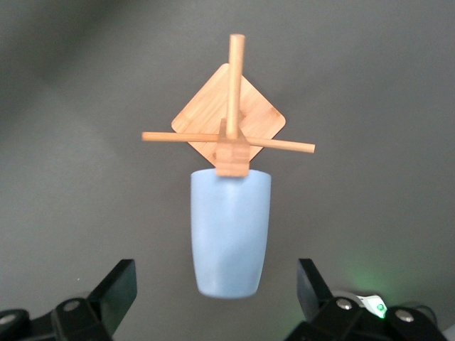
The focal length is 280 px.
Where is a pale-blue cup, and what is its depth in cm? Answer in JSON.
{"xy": [229, 206], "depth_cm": 22.7}
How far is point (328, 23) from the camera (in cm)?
49.3
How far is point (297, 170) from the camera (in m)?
0.558
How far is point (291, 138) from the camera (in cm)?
54.2
